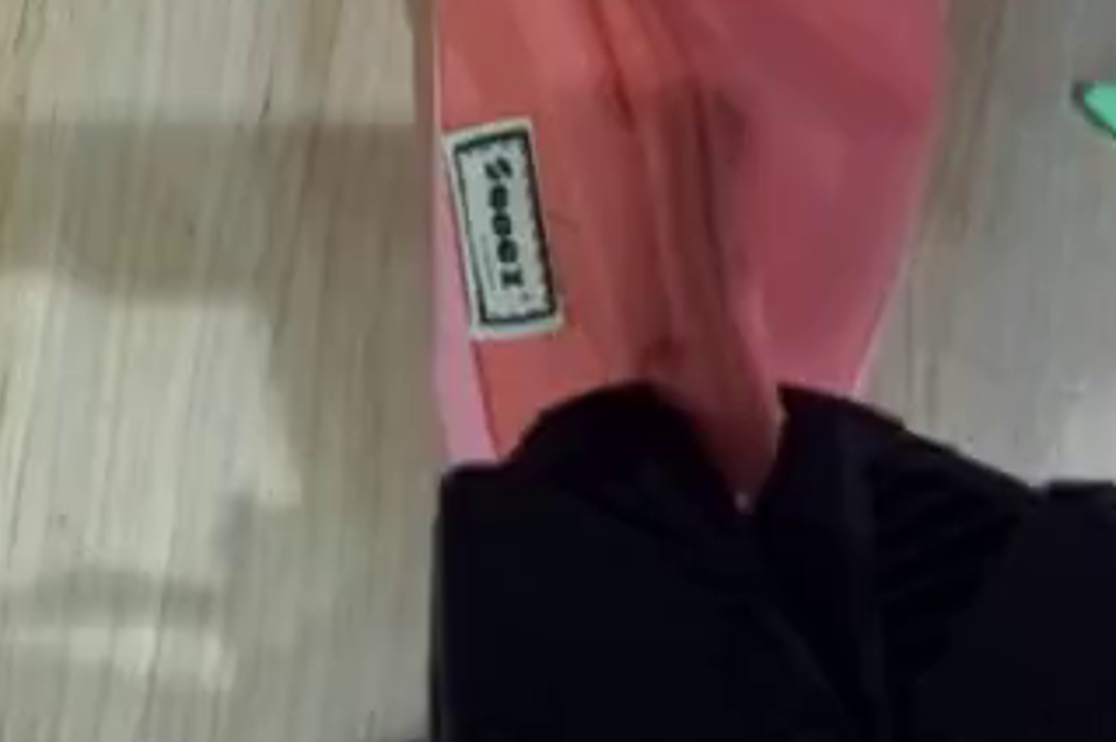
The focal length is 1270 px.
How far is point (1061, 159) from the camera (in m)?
0.270
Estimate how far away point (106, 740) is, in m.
0.249
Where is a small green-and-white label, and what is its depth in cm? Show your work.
Location: (498, 229)
Edge pixels: (485, 123), (517, 334)
Apparent size = sqrt((517 - 485)**2 + (334 - 123)**2) = 213 px
Real size ~ 3.4 cm
Distance = focal length * real size / apparent size = 1270 * 3.4 / 213 = 20.3 cm
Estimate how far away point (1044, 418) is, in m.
0.269
